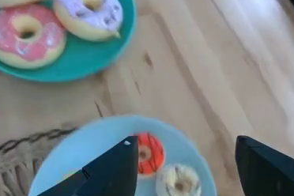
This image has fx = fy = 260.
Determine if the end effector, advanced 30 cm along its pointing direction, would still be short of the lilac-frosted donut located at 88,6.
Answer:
no
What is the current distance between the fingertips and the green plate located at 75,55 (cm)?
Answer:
25.8 cm
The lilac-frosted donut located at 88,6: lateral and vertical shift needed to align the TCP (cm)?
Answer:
left 10.8 cm; up 6.0 cm
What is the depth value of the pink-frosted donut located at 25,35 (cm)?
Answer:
29.6 cm
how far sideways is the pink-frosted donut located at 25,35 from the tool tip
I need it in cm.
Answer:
left 17.8 cm
